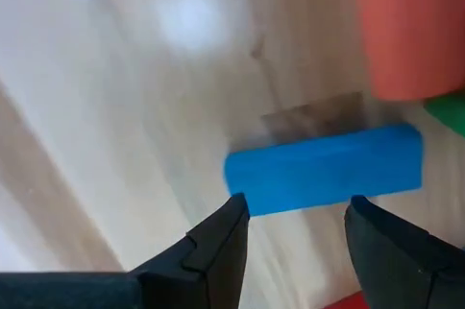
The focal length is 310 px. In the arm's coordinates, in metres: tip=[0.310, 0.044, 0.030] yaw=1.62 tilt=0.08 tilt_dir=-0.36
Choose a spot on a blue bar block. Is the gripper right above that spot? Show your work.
Blue bar block: pixel (311, 173)
Spot straight below the gripper: (293, 192)
Error right in the image: about 0.006 m
Error up in the image: about 0.009 m
Image right, in the arm's axes = (cos(yaw), sin(yaw)) = (cos(1.62), sin(1.62)) = (-0.049, 0.999)
Image up, in the arm's axes = (-sin(yaw), cos(yaw)) = (-0.999, -0.049)
Move = error right * image right + error up * image up = 0.006 * (-0.049, 0.999) + 0.009 * (-0.999, -0.049) = (-0.009, 0.006) m
Target = tip + move = (0.310, 0.044) + (-0.009, 0.006) = (0.301, 0.050) m
Length of the move = sqrt((-0.009)^2 + 0.006^2) = 0.011 m
Lined up (within 0.02 m)? 0.011 < 0.02, so yes
